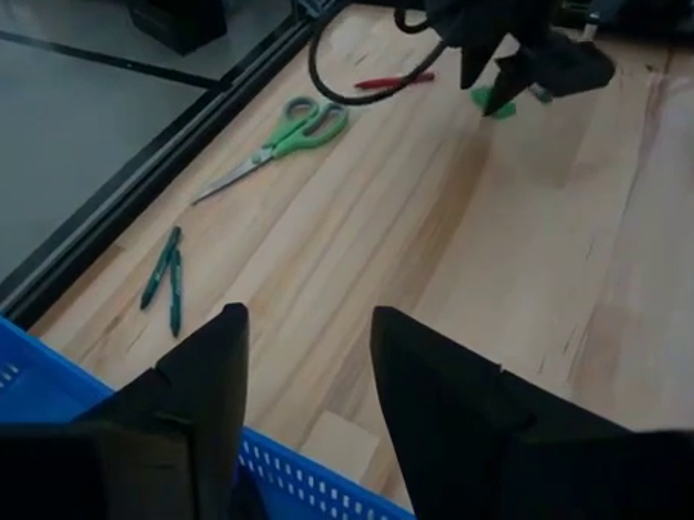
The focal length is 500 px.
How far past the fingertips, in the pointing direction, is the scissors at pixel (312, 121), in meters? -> 0.439 m
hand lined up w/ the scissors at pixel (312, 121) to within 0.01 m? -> no
